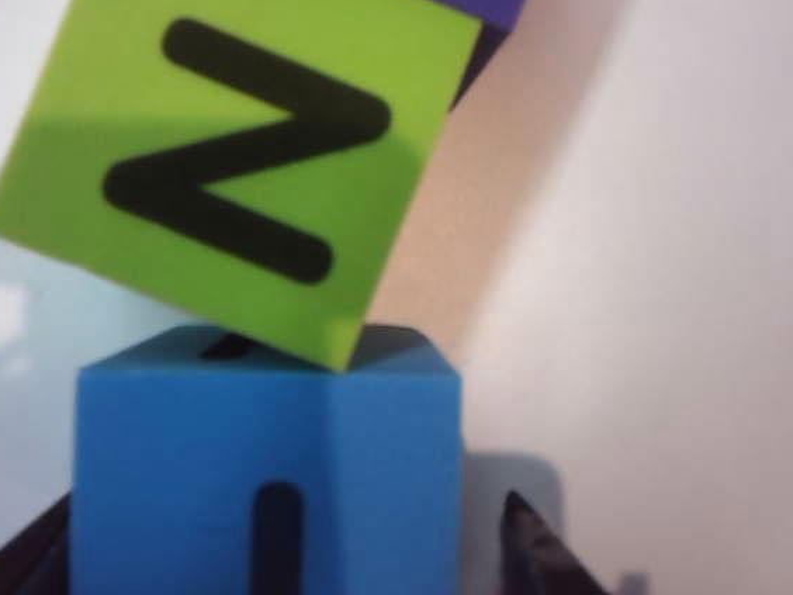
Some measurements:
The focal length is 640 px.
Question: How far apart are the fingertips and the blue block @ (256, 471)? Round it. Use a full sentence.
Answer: The blue block @ (256, 471) lies roughly 2 cm from the fingertips.

